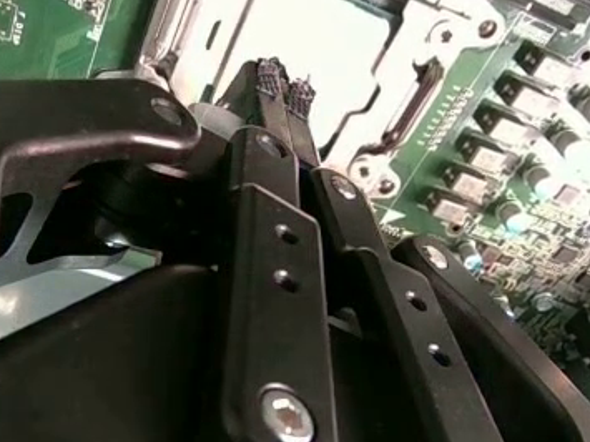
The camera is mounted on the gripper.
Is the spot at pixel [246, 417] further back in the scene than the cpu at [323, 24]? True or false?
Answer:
False.
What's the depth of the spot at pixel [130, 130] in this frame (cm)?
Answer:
10.9 cm.
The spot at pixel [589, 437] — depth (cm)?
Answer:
About 10.5 cm from the camera.
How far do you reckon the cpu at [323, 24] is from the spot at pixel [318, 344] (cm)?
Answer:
Approximately 12.0 cm.
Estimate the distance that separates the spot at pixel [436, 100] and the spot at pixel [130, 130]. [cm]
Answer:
12.2 cm
